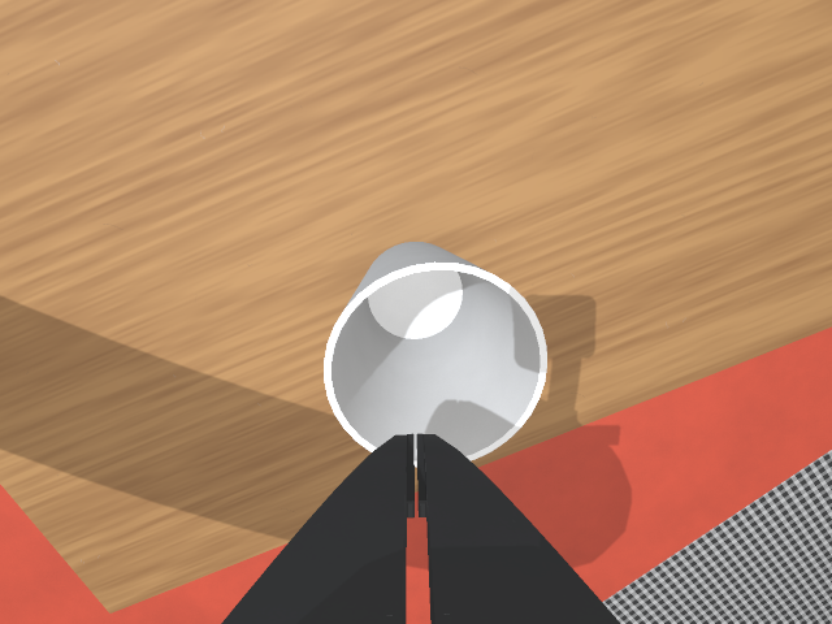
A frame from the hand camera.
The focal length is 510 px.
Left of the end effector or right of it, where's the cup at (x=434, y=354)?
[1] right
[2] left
[1]
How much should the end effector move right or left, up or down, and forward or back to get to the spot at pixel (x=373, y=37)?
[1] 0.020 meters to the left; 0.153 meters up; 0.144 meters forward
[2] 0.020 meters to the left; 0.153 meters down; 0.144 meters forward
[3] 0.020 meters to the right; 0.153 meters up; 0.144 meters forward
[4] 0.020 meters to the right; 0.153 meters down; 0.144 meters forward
[1]
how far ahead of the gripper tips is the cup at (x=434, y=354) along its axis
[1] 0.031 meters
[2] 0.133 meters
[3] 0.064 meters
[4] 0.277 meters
[2]
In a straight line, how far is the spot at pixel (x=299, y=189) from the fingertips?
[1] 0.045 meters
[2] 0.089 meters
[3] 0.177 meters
[3]
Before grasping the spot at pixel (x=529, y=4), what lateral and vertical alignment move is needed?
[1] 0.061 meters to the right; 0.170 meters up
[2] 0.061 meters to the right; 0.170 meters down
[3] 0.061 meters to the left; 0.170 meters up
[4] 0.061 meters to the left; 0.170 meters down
[1]
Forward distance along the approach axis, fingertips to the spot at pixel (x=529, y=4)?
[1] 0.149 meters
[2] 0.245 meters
[1]
